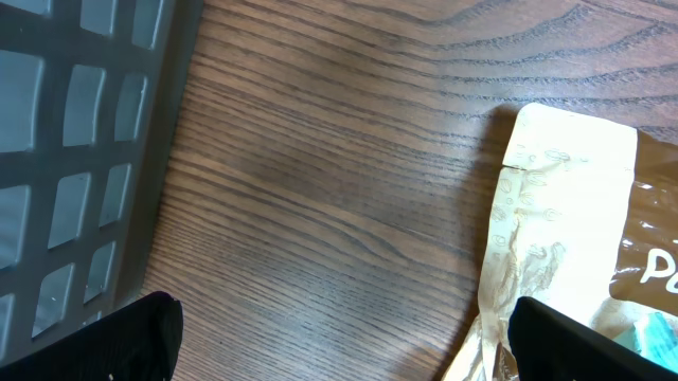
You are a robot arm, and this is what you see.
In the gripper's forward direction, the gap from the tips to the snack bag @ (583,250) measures 3 cm.
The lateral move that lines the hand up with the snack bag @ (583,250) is 9 cm to the right.
